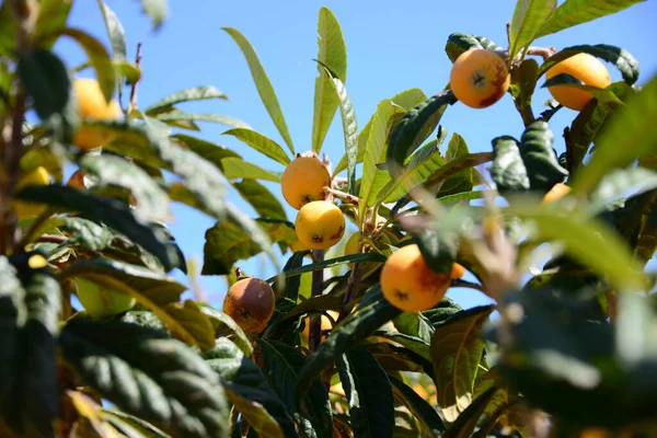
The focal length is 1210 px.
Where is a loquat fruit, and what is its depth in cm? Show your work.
Location: (412, 280)
Edge pixels: (385, 261), (439, 301)
Size in the image = sqrt((439 - 385)^2 + (301 - 261)^2) = 67 px
Actual size ≈ 3.8 cm
Depth = focal length * actual size / size in the image = 1210 * 3.8 / 67 = 68.6 cm
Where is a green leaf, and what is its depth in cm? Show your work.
Location: (107, 216)
Edge pixels: (26, 187), (180, 260)
Size in the image = sqrt((180 - 26)^2 + (260 - 187)^2) = 170 px
Actual size ≈ 8.7 cm
Depth = focal length * actual size / size in the image = 1210 * 8.7 / 170 = 61.9 cm
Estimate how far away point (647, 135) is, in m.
0.499
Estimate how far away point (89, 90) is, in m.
0.716
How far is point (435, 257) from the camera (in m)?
0.656
